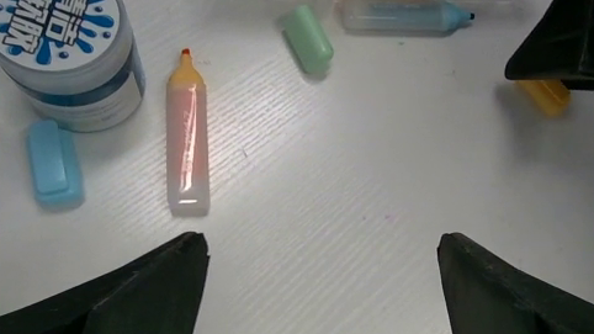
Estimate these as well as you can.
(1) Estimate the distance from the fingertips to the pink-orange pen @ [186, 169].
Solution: Roughly 0.157 meters
